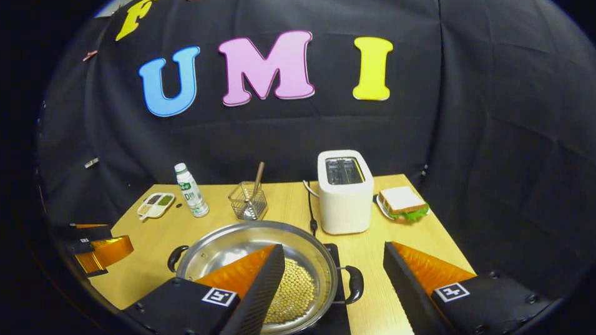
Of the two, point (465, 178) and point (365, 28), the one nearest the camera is point (365, 28).
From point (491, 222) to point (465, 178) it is 28.7 cm.
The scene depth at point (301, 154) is 87.6 cm.
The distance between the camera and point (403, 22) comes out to 56.6 cm.
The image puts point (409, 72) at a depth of 68.5 cm.
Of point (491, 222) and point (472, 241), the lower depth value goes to point (491, 222).
